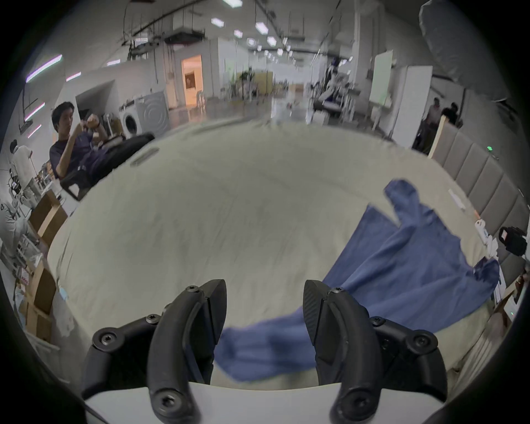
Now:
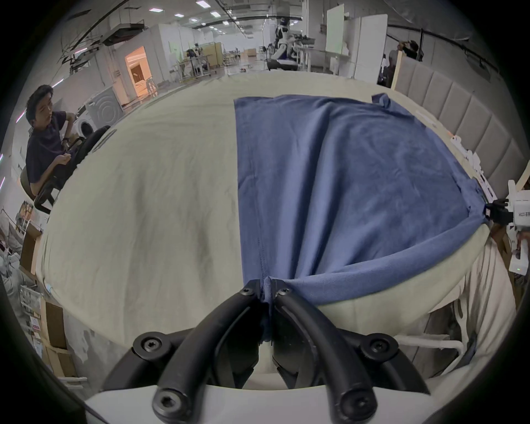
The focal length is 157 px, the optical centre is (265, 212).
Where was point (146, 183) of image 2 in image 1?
[189, 265]
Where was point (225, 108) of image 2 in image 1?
[273, 184]
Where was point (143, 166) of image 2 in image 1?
[185, 235]
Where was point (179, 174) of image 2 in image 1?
[223, 271]
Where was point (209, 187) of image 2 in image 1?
[251, 299]
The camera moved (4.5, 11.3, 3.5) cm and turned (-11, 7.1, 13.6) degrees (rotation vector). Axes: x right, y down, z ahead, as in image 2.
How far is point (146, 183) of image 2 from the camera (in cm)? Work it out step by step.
Match in image 1: (189, 265)
Lens distortion: too large to triangulate
Depth by eye ≈ 18.9 cm
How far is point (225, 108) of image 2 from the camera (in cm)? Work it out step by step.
Match in image 1: (273, 184)
Lens distortion: too large to triangulate
Depth by eye ≈ 31.4 cm
